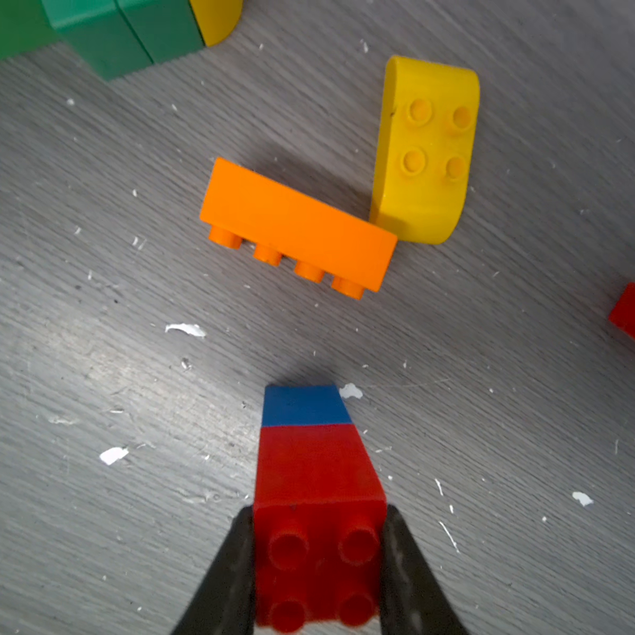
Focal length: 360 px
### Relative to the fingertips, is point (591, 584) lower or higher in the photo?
Point (591, 584) is lower in the photo.

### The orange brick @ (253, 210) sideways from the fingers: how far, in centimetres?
Roughly 2.2 centimetres left.

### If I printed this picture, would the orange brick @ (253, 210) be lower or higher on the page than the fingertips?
In the picture, the orange brick @ (253, 210) appears higher than the fingertips.

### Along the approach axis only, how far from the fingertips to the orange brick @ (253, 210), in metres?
That'd be 0.050 metres.

